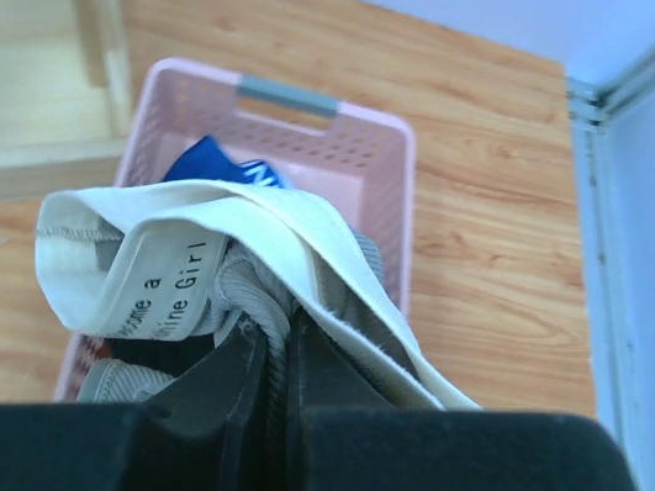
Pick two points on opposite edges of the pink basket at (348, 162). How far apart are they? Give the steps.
Real size ≈ 21.4 cm
Opposite edges: (140, 100), (411, 219)
Size in pixels = √((411 − 140)² + (219 − 100)²) = 296 px
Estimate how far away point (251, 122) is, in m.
0.437
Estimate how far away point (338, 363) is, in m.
0.097
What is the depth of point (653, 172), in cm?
59.0
